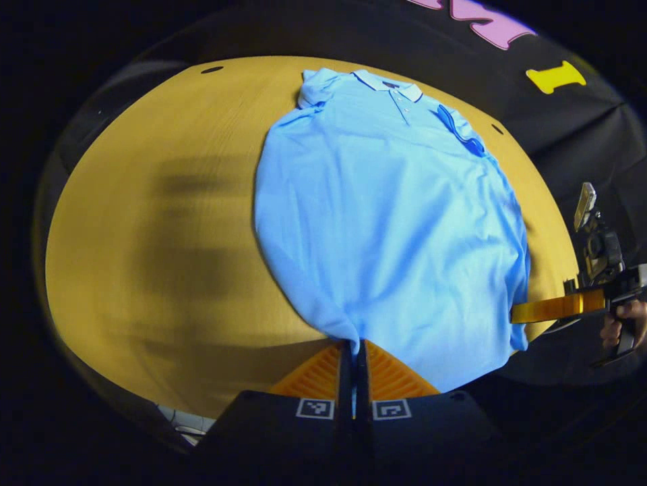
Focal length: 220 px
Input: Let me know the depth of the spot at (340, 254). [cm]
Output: 16.7
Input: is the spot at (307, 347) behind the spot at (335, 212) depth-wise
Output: Nope
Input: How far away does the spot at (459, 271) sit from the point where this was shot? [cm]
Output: 17.9
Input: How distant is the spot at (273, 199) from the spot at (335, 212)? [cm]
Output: 5.4
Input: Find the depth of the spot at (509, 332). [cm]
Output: 16.2
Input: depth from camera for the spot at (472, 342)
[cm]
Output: 15.5
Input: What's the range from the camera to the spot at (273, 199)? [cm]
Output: 17.2
